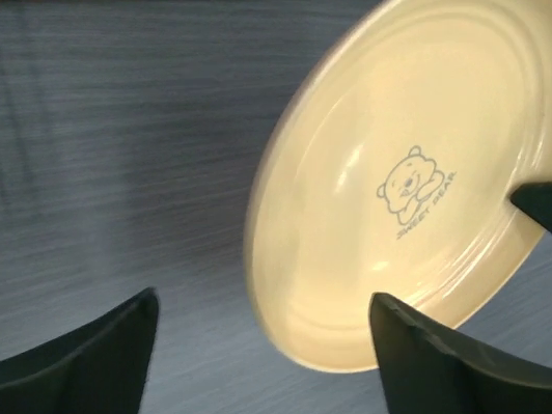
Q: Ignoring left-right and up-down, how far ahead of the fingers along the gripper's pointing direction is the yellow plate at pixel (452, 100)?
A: ~9.1cm
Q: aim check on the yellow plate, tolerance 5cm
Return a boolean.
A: false
